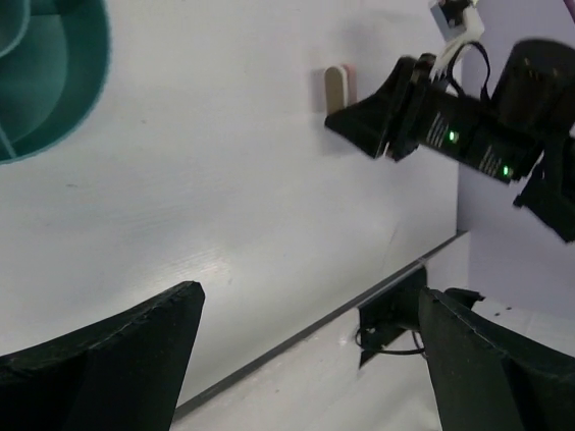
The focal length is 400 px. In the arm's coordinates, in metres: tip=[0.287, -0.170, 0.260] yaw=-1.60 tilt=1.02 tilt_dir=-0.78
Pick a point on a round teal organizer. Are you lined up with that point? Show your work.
Round teal organizer: at (53, 41)
Spot straight below the gripper: (84, 223)
Offset right in the picture ~ -0.015 m
Offset up in the picture ~ 0.124 m
Picture right, in the arm's axes = (cos(yaw), sin(yaw)) = (cos(-1.60), sin(-1.60)) = (-0.029, -1.000)
Picture up, in the arm's axes = (-sin(yaw), cos(yaw)) = (1.000, -0.029)
Move = offset right * picture right + offset up * picture up = -0.015 * (-0.029, -1.000) + 0.124 * (1.000, -0.029) = (0.124, 0.011) m
Goal = tip + move = (0.287, -0.170) + (0.124, 0.011) = (0.411, -0.159) m
Distance to move = sqrt(0.124**2 + 0.011**2) = 0.124 m
Lined up (within 0.02 m)? 0.124 >= 0.02, so no
